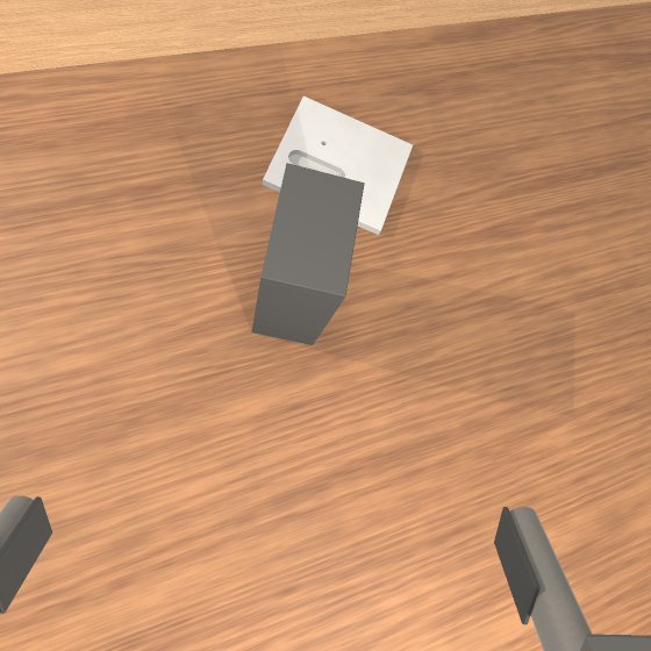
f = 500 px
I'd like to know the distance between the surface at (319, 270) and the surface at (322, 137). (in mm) 226
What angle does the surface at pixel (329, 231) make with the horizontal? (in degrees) 0
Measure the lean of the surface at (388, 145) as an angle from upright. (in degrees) 90
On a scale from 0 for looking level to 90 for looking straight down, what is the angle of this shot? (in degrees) 71
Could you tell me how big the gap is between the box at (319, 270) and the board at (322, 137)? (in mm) 45
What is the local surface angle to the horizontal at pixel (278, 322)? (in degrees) 90
